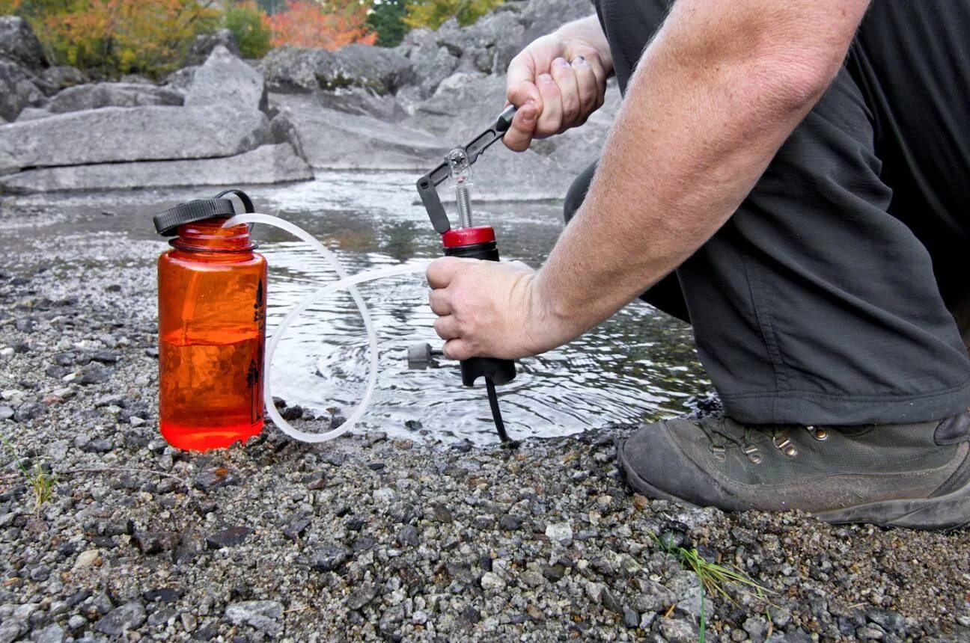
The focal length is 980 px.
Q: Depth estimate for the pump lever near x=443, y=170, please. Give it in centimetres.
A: Around 91.7 cm.
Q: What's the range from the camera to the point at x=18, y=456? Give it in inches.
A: 33.1 in, roughly.
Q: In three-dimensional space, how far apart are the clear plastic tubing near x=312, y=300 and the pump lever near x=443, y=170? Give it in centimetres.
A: Looks like 17.3 cm.
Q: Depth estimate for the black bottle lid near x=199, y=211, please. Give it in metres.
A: Approximately 0.801 m.
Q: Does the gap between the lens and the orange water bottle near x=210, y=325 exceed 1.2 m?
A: No.
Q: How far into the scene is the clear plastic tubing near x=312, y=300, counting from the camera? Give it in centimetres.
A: The clear plastic tubing near x=312, y=300 sits about 88.3 cm away.
